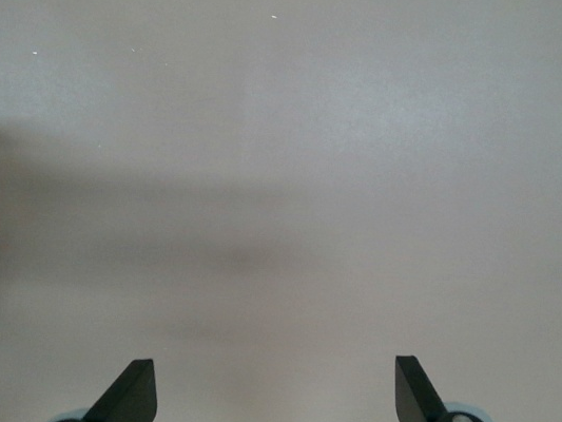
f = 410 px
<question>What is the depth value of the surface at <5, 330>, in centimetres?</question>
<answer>66.3 cm</answer>
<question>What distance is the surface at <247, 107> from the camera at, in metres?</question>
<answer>0.576 m</answer>
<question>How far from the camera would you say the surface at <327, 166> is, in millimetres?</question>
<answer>580 mm</answer>
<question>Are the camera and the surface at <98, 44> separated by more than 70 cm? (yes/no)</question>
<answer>no</answer>
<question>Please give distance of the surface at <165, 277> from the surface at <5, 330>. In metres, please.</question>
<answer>0.277 m</answer>
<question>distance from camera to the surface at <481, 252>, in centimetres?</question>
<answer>58.1 cm</answer>
